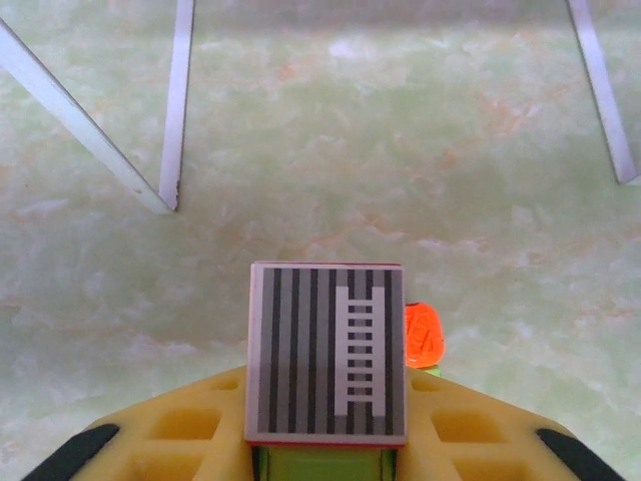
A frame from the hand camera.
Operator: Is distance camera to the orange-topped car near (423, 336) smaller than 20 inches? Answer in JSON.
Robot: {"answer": true}
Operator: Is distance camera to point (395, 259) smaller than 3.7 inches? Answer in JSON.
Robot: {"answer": false}
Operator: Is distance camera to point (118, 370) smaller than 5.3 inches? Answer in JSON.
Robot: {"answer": false}
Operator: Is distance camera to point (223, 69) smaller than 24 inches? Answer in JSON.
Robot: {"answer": true}
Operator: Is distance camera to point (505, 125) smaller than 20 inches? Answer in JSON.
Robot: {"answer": true}
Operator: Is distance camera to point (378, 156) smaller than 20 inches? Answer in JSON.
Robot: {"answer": true}
